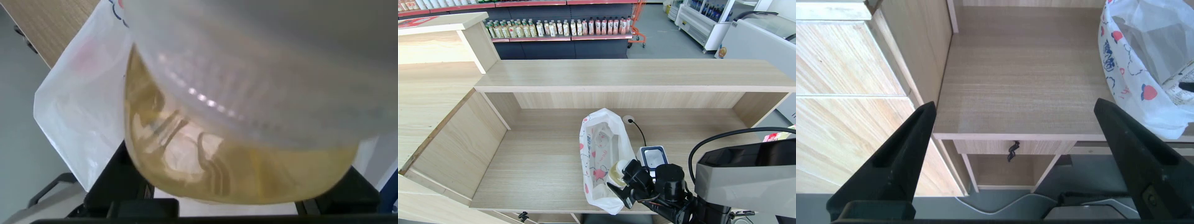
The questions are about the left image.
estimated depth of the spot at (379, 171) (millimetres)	144
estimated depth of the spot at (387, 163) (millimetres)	143
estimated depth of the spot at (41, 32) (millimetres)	253
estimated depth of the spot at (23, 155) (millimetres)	960
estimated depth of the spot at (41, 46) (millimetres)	245
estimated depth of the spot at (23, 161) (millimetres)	952
